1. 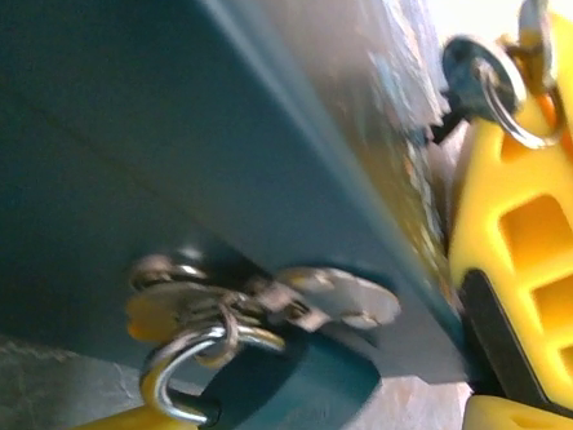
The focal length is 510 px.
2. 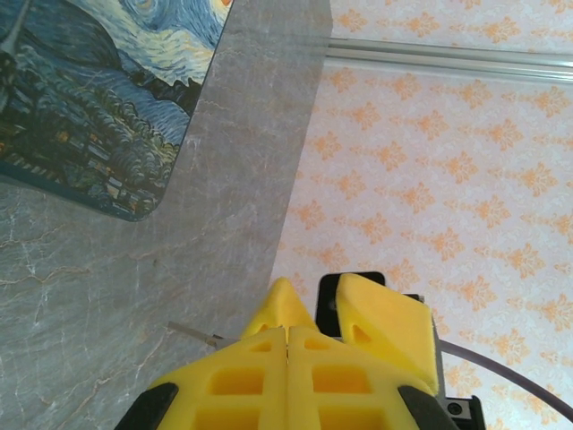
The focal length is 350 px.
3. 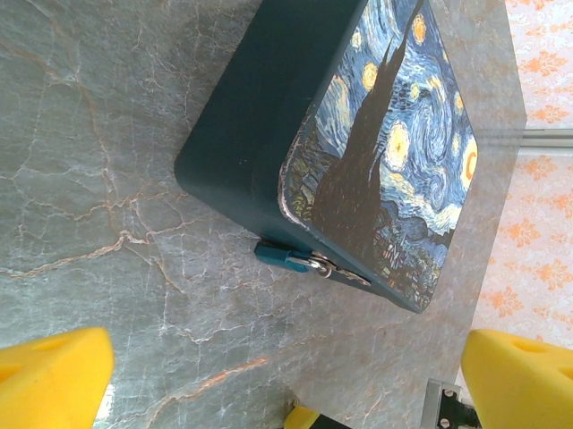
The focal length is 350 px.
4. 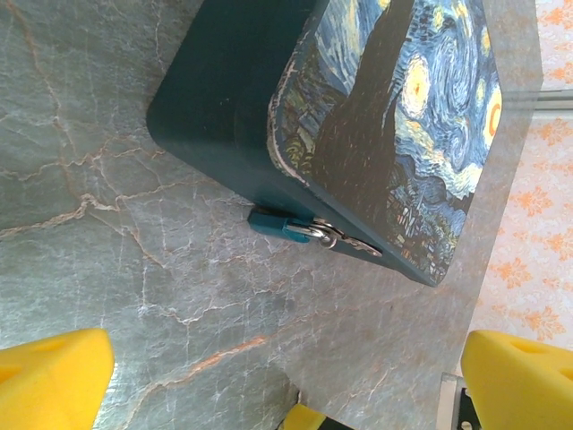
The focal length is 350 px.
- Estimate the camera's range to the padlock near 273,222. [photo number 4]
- 17.7 centimeters
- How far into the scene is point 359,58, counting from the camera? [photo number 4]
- 10.7 centimeters
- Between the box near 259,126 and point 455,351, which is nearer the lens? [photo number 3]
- The box near 259,126
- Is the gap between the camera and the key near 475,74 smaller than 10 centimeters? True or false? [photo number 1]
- True
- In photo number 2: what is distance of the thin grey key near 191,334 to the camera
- 36.4 centimeters
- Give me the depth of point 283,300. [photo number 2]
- 12.3 centimeters
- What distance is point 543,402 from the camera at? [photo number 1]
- 7.8 centimeters
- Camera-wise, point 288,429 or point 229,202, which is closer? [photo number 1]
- Point 229,202
